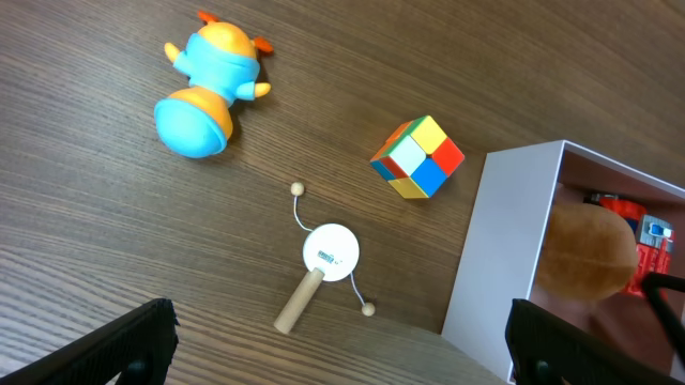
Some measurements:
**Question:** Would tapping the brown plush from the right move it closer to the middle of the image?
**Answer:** yes

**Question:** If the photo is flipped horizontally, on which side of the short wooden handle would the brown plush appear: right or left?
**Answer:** left

